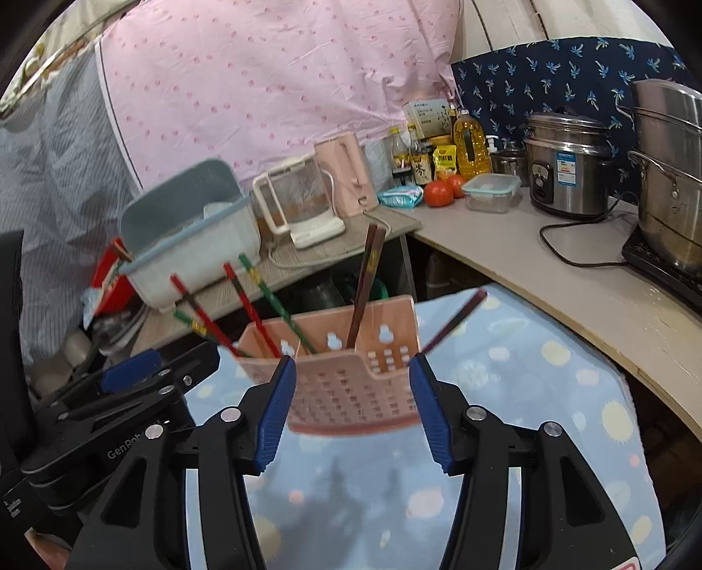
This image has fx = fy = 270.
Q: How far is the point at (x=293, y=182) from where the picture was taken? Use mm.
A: 641 mm
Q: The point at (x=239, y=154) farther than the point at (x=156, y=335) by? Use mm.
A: 187 mm
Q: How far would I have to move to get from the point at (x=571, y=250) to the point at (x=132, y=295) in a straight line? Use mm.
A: 1168 mm
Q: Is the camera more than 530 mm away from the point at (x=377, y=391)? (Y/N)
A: N
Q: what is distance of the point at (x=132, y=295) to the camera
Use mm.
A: 659 mm
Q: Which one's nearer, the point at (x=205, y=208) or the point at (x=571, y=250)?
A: The point at (x=571, y=250)
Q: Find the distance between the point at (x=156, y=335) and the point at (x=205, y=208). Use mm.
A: 379 mm
